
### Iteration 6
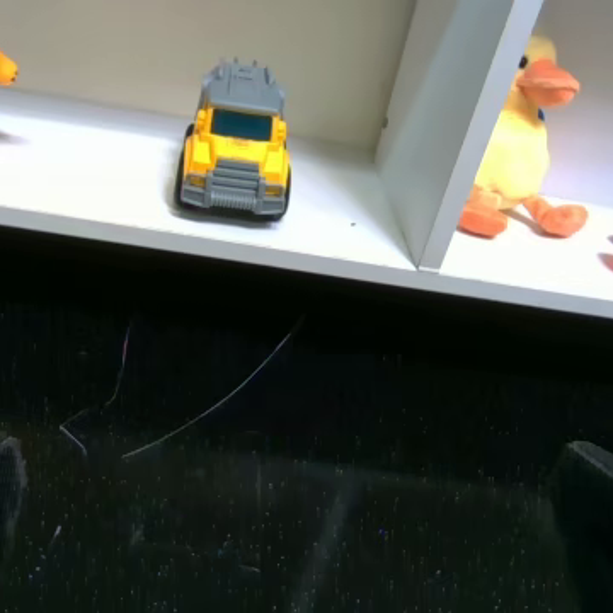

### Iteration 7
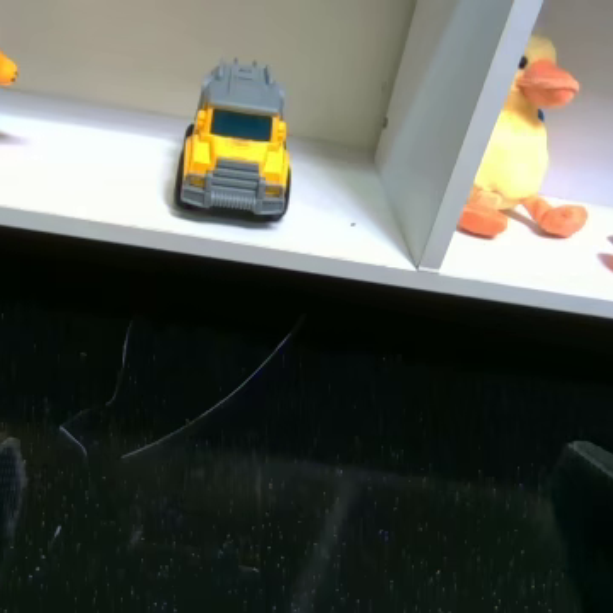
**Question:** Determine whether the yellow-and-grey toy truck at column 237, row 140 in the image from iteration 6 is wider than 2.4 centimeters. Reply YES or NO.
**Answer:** YES

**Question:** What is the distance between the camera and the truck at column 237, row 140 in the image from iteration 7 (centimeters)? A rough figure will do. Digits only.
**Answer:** 31

